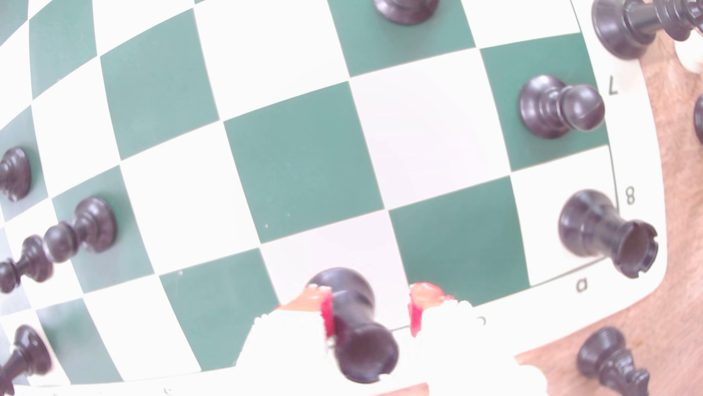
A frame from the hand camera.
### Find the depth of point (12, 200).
Approximately 0.112 m.

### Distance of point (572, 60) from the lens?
0.115 m or so.

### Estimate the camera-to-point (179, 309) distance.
Point (179, 309) sits about 0.126 m away.

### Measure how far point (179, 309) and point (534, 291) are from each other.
Roughly 0.109 m.

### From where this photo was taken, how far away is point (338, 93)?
The camera is 0.115 m from point (338, 93).

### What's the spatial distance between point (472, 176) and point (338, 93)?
My estimate is 0.043 m.

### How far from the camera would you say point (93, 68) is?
0.109 m from the camera.

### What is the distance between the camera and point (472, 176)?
Roughly 0.121 m.

